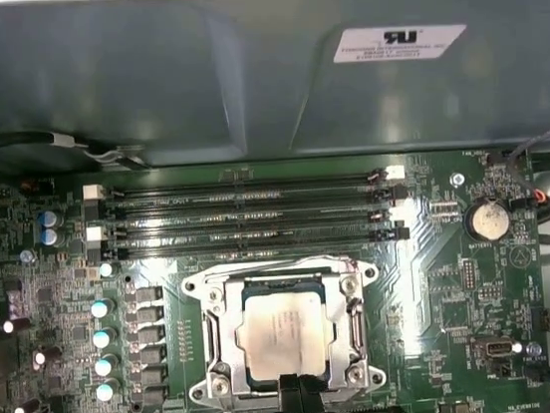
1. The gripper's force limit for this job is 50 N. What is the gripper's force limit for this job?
50 N
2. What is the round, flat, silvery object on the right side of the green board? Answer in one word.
Battery
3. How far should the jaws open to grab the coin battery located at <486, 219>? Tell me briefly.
About 23 millimetres across.
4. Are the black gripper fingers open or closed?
The gripper fingers look closed or very nearly closed.
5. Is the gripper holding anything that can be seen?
No, nothing can be seen held in the gripper.
